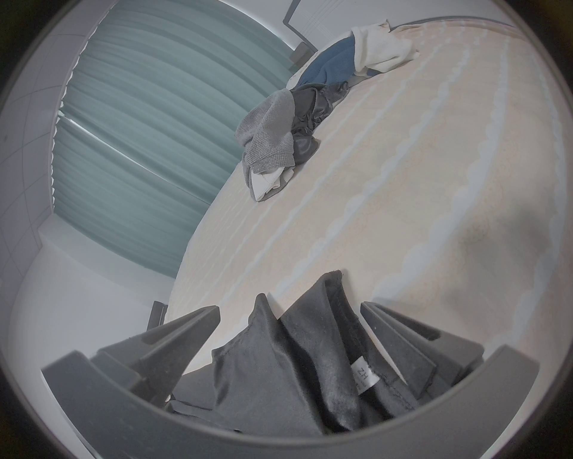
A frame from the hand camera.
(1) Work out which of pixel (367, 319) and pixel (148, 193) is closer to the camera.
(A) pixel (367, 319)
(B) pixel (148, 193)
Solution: A
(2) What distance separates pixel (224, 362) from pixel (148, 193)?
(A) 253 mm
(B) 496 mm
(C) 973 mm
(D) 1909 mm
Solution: D
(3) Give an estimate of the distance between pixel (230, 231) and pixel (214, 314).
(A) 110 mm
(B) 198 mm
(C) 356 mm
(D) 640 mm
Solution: C
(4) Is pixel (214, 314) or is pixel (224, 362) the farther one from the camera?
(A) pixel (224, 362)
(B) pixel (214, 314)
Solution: A
